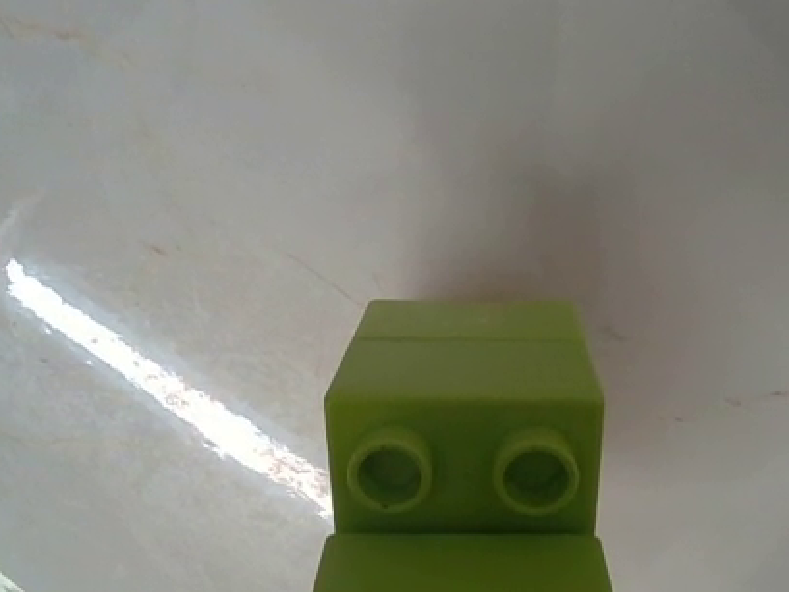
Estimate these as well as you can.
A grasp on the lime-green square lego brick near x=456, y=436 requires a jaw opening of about 3.1 cm.
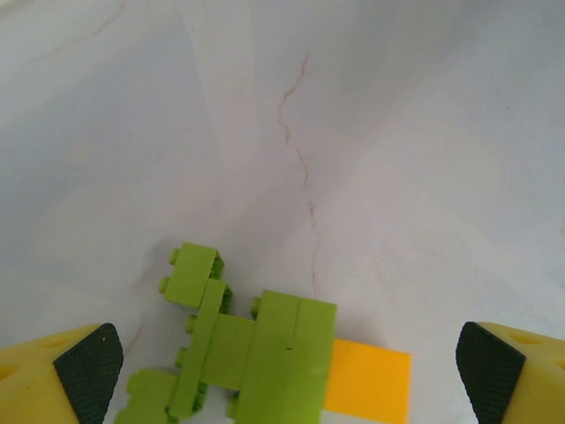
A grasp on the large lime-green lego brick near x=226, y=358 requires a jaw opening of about 1.9 cm.
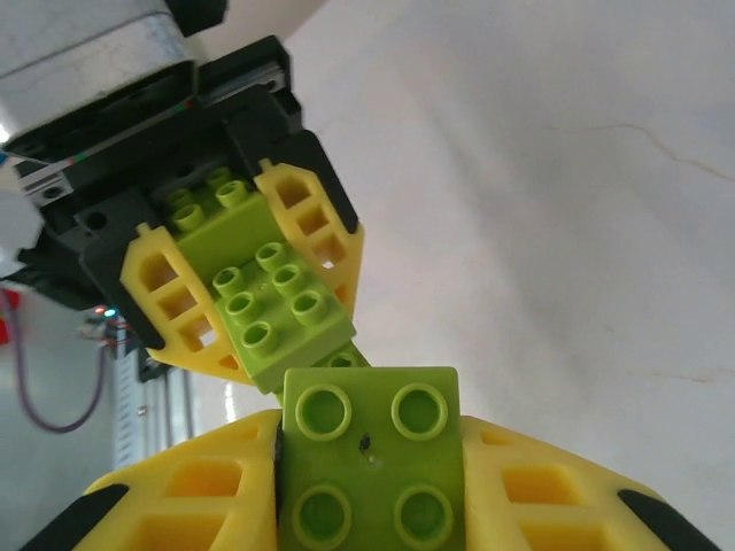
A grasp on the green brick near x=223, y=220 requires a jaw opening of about 3.1 cm.
